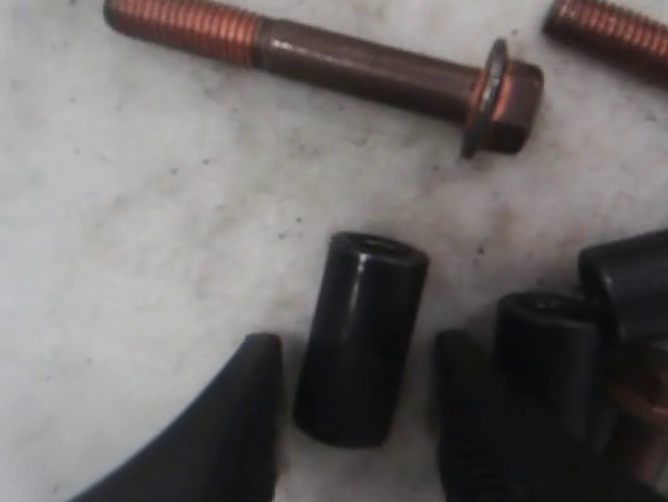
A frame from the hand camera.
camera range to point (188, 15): 105 mm
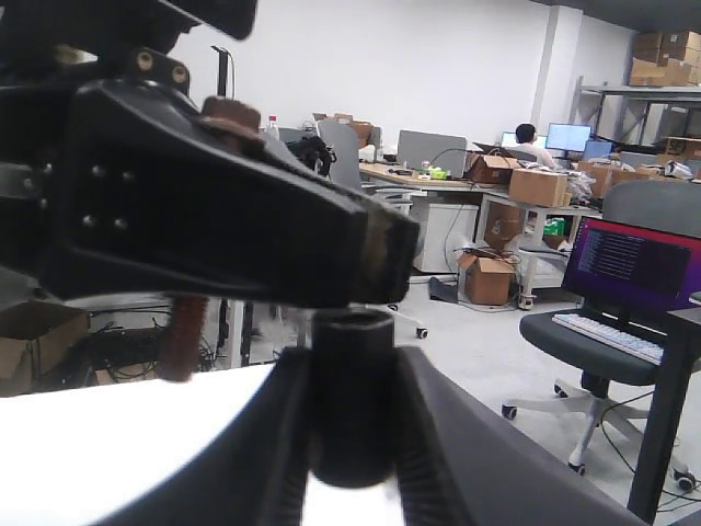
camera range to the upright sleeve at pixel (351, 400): 105 mm
